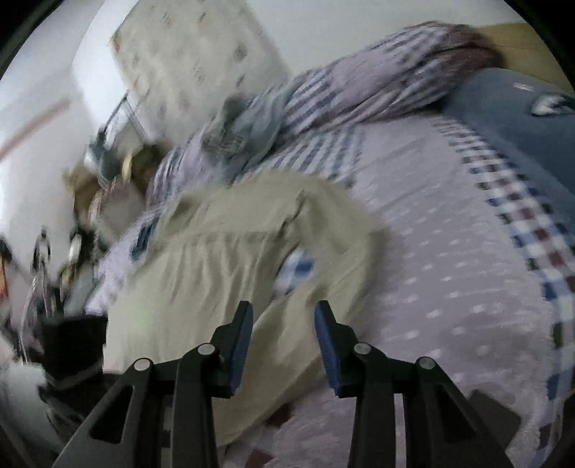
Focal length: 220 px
**Between pixel column 358, row 278 and pixel column 316, row 407, which is nearer the lens?**
pixel column 316, row 407

**What's the z-distance of pixel column 257, row 369 from the camera in meters?**
0.202 meters

**Depth of pixel column 290, row 337 from the viewer in meters?**
0.217 meters

**In this picture, how far from the camera is pixel column 289, row 365 in meters?**
0.192 meters

**Does pixel column 343, row 183 lie farther from the camera than pixel column 440, row 319?**
yes

